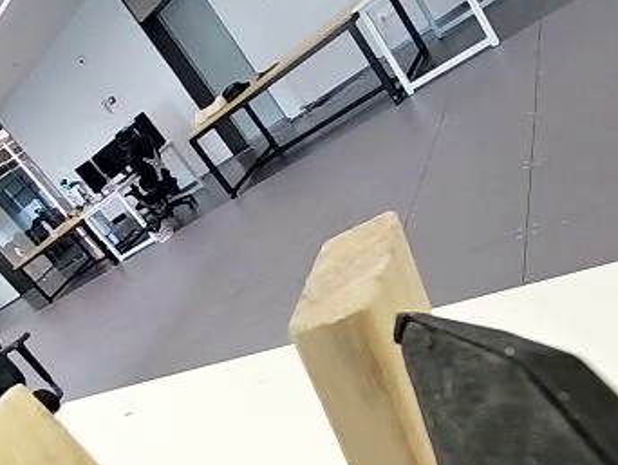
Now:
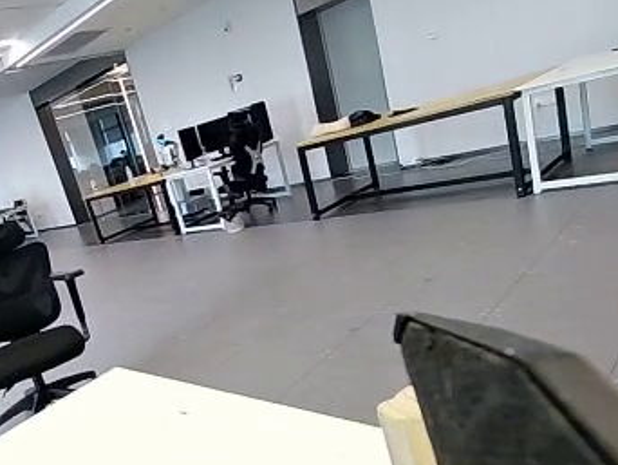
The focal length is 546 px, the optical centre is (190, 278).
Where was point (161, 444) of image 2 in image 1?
[115, 448]
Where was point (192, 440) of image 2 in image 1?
[140, 431]
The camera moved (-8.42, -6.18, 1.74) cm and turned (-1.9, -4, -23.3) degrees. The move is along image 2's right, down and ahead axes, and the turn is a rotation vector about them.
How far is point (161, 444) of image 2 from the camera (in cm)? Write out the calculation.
Match in image 1: (115, 448)
Lens distortion: small
Without the rotation = (115, 448) rotated by (1.9, 4, 23.3) degrees = (97, 392)
Shift in x = 97 − 161 = -64 px
Pixels from centre = 97 − 190 = -93 px
Depth = (focal length × move right − pixels from centre × move ahead) / shift = (546 × (-8.42) − (-93) × 1.74) / (-64) = (-4597.32 − (-161.82)) / (-64) = -4435.5 / (-64) = 69.3 cm
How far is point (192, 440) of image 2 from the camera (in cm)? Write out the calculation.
Match in image 1: (140, 431)
Lens distortion: small
Without the rotation = (140, 431) rotated by (1.9, 4, 23.3) degrees = (126, 387)
Shift in x = 126 − 192 = -66 px
Pixels from centre = 126 − 190 = -64 px
Depth = (focal length × move right − pixels from centre × move ahead) / shift = (546 × (-8.42) − (-64) × 1.74) / (-66) = (-4597.32 − (-111.36)) / (-66) = -4485.96 / (-66) = 68.0 cm
